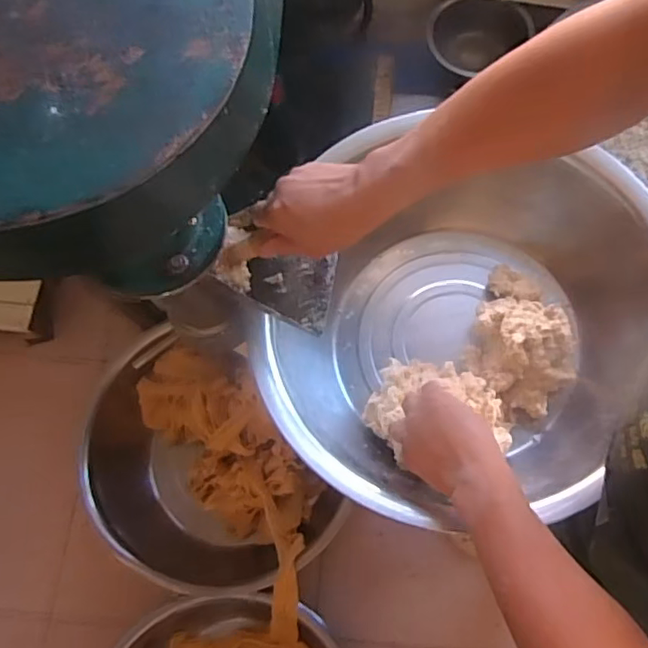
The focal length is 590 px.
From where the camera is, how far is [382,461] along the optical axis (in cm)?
67.0

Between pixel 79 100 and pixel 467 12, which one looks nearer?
pixel 79 100

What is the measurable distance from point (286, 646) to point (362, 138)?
1053 millimetres

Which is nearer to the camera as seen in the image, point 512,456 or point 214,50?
point 214,50

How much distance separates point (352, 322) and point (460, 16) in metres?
0.65

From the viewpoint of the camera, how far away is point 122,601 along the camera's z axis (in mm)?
1385

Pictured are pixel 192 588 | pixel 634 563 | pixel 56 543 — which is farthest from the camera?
pixel 56 543

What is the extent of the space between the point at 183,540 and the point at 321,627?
342 millimetres

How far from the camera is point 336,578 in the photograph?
136.7cm

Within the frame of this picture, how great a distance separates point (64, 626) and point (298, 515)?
59.2cm

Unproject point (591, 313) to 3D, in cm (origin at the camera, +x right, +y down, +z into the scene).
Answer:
(36.2, -1.3, 76.3)

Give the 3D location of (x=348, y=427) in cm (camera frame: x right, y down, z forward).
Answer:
(3.0, 12.3, 68.6)

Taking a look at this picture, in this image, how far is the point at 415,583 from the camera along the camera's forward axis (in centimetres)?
136.8

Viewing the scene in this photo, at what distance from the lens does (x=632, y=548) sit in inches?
17.51

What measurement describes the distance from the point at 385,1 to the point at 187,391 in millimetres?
845

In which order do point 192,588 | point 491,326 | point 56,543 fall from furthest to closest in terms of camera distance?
1. point 56,543
2. point 192,588
3. point 491,326

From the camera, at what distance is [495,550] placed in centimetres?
43.3

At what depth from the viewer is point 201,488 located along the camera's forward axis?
1.32 m

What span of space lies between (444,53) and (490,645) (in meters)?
1.23

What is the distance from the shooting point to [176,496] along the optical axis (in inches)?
52.65

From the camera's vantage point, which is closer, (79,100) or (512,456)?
(79,100)

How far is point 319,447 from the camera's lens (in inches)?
23.37

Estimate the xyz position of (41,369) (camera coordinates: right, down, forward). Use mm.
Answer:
(-843, 145, 1873)
